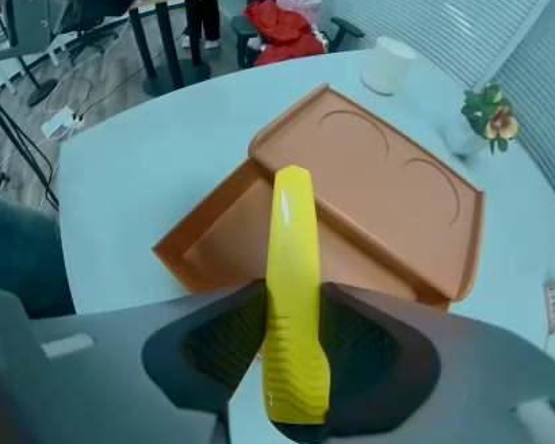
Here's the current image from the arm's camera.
Q: Need depth of the spot at column 478, row 229 from the camera.
A: Approximately 6.0 inches
Q: quick check: the yellow utility knife @ column 290, row 291 or the spot at column 314, row 145 closer to cam?
A: The yellow utility knife @ column 290, row 291
Q: Need depth of the spot at column 287, row 322 from the camera.
A: Approximately 4.2 inches
Q: Looking at this photo, is the spot at column 437, row 107 or the spot at column 180, row 118 farther from where the picture was taken?
A: The spot at column 437, row 107
Q: Which is farther from the spot the photo was taken from, the spot at column 402, row 26 or the spot at column 367, row 98?
A: The spot at column 402, row 26
